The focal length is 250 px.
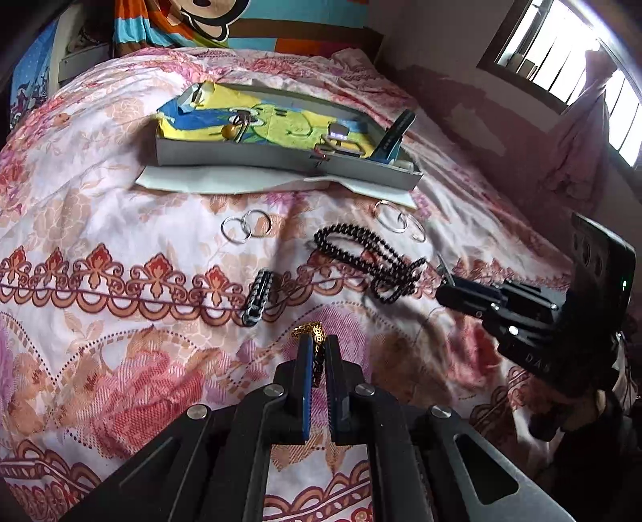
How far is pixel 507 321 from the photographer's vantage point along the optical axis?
130 millimetres

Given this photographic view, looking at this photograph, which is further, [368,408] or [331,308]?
[331,308]

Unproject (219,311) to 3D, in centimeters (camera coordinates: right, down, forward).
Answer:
(-7.5, 2.4, 17.7)

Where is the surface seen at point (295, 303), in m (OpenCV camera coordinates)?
(-0.017, 0.018, 0.190)

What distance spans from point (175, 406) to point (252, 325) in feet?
0.30

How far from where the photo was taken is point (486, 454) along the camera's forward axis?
1.58 inches

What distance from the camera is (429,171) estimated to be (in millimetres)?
470

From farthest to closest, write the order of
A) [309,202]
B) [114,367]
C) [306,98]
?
[306,98] > [309,202] > [114,367]

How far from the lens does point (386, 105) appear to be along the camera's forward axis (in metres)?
0.88

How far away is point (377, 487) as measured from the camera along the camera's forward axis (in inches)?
1.46

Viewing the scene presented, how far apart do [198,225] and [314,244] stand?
106 mm

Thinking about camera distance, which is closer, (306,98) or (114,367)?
(114,367)

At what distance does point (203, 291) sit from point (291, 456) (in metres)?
0.13

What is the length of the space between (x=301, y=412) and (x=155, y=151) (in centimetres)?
29.6

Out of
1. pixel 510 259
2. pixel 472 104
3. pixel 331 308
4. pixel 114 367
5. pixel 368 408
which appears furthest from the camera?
pixel 472 104

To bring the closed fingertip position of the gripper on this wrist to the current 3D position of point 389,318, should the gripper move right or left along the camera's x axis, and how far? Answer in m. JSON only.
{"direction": "right", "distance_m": 0.061}

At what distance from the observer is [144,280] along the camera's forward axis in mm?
146

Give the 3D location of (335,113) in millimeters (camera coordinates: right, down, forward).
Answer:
(37, -336, 417)

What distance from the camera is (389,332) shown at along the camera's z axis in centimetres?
19.4

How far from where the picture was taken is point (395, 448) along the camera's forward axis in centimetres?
4.6

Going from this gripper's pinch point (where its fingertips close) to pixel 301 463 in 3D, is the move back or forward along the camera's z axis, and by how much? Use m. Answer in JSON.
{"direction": "back", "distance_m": 0.026}

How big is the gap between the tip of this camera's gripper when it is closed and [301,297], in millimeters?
65

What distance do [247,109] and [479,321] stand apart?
0.47 meters

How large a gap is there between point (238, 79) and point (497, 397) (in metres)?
0.85

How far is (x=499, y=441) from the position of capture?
13.7 cm

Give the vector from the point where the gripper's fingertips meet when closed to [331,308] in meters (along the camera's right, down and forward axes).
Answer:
(0.010, -0.013, 0.050)

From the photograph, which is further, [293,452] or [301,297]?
[301,297]
